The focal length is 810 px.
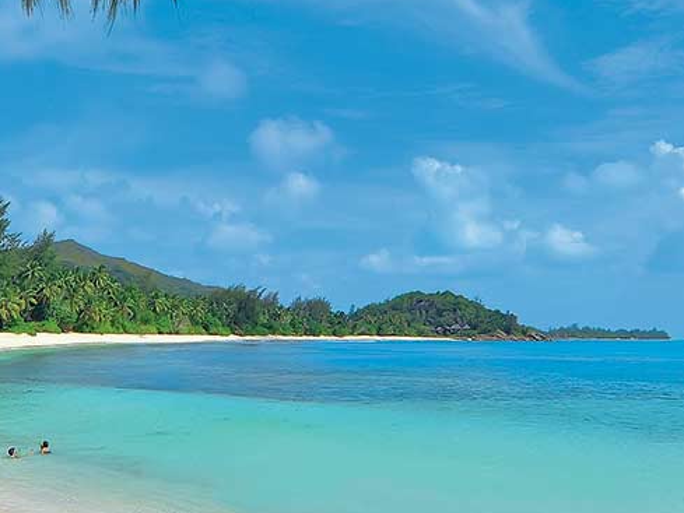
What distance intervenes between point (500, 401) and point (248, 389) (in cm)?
904

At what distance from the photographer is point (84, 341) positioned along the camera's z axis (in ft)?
239

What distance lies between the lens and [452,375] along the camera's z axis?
47.5 meters

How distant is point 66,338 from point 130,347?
20.1 ft

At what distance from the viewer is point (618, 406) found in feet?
99.1

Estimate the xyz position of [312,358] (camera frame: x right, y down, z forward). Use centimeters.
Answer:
(-264, 825, 6628)

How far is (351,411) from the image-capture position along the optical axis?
2374 cm

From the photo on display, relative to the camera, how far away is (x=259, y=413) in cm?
2232

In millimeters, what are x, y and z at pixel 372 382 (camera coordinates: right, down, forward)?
(1207, 5753, 38050)

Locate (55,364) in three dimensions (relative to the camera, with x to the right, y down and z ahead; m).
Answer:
(-15.30, 5.78, 41.28)

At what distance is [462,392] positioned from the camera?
112 ft

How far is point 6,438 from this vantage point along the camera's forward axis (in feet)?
47.5

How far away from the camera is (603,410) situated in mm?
28221

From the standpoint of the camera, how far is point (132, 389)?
92.2ft

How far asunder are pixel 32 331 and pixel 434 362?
114 feet
